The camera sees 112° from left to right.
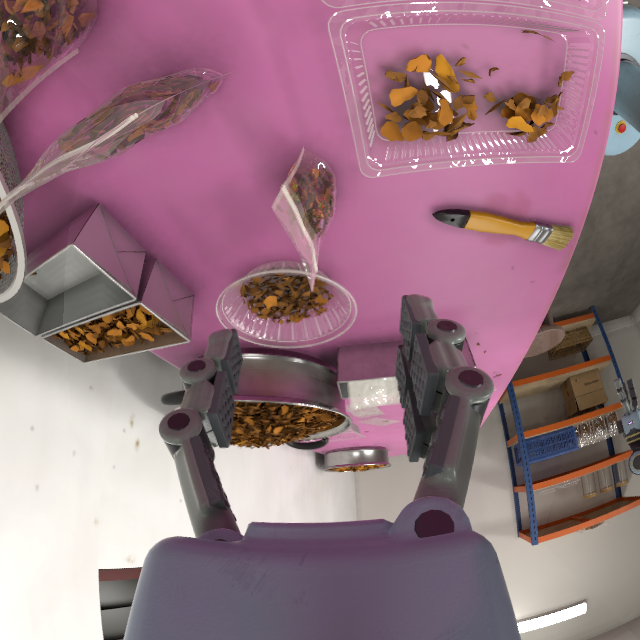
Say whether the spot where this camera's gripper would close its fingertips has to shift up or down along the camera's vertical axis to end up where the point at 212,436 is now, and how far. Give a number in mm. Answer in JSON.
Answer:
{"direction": "down", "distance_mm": 28}

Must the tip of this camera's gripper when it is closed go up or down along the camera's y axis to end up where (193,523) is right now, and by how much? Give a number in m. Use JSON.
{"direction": "down", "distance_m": 0.040}

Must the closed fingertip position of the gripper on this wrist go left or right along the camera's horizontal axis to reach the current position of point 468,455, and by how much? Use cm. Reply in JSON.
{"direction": "right", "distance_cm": 3.6}

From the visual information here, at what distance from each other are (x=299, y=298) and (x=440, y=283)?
0.616 feet

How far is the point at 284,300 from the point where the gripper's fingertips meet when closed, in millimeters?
264

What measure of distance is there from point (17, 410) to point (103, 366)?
230 millimetres

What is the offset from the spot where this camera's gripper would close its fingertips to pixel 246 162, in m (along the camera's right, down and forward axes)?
(-0.063, -0.149, 0.110)

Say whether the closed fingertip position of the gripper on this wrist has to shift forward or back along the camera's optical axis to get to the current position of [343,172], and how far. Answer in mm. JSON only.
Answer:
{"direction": "forward", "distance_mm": 124}

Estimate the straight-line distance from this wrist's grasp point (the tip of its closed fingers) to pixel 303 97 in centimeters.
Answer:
19.1

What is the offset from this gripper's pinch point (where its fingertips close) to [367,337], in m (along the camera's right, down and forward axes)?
(0.079, 0.016, 0.392)

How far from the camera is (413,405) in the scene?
0.380 feet

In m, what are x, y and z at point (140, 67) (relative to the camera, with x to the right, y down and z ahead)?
(-0.133, -0.188, 0.165)

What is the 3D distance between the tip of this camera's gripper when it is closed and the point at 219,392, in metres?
0.05

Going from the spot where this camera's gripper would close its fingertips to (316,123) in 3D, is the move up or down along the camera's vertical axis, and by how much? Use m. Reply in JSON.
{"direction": "up", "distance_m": 0.169}

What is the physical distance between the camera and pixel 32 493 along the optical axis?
34.6 cm

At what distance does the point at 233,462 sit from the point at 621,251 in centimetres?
230.9

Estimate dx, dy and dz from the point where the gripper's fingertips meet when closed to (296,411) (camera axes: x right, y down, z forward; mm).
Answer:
(-41, 147, 409)

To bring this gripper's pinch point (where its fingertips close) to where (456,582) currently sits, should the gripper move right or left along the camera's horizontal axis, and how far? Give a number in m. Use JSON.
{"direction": "right", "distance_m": 0.022}

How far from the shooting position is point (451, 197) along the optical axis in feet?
0.95

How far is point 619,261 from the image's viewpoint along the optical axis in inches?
56.06
